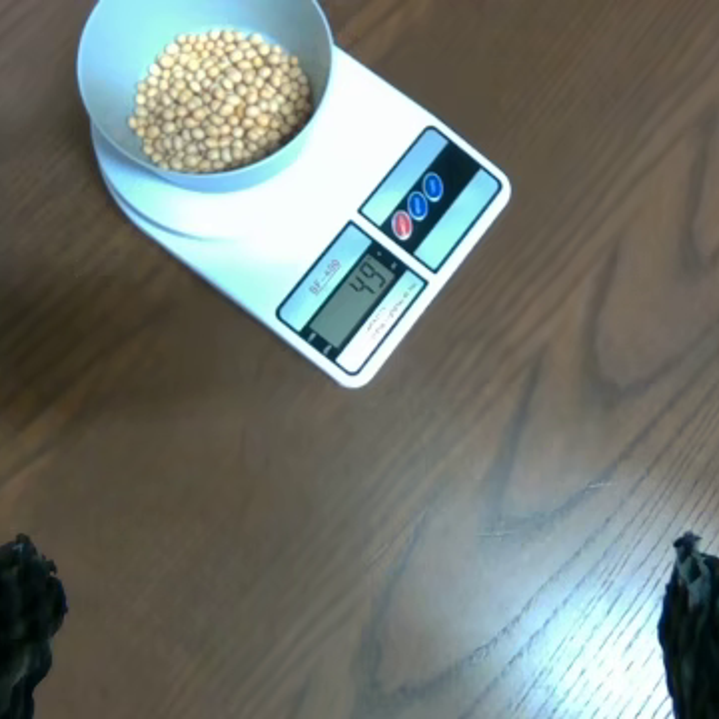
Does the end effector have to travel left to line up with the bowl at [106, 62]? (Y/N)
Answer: Y
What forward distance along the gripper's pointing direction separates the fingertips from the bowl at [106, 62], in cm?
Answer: 27.7
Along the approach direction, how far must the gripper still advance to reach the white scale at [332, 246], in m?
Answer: 0.274
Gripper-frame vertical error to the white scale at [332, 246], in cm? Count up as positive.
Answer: -2.9
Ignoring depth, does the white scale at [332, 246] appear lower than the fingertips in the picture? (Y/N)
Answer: N
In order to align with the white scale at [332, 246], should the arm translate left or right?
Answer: left
